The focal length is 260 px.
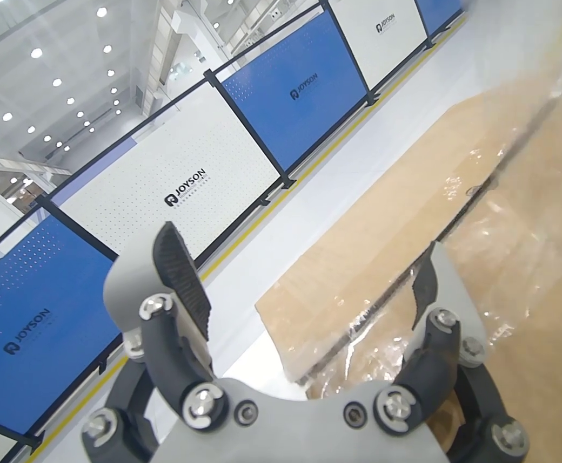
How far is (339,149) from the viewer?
2.375 meters

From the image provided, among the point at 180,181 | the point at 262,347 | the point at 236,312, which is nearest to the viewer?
the point at 262,347

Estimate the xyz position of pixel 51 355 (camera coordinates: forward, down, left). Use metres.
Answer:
(1.821, 0.878, 1.630)

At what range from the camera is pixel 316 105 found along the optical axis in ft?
8.090

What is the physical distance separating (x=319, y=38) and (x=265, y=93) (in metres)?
0.799

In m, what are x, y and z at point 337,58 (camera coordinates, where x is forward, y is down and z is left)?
(2.471, -1.706, -0.549)

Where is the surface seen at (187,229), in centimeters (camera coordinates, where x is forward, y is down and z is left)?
(212.0, -1.6, 74.7)

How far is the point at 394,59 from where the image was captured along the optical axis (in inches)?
108.67

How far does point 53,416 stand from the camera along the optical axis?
6.079 ft

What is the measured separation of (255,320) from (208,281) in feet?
2.569

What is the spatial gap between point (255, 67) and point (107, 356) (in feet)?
8.519

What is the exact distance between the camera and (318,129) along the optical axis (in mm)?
2528

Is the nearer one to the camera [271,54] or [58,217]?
[58,217]

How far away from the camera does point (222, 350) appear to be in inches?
54.08

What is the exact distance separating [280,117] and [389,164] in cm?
114.3

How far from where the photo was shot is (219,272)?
6.689ft

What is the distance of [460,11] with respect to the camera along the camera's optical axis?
3.059m

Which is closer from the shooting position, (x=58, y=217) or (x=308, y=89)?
(x=58, y=217)

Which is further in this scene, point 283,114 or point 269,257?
point 283,114

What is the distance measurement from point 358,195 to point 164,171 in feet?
4.703

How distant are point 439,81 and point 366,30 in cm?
100.5

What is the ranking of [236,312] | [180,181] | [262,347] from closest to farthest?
[262,347]
[236,312]
[180,181]

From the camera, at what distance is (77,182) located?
5.839 ft
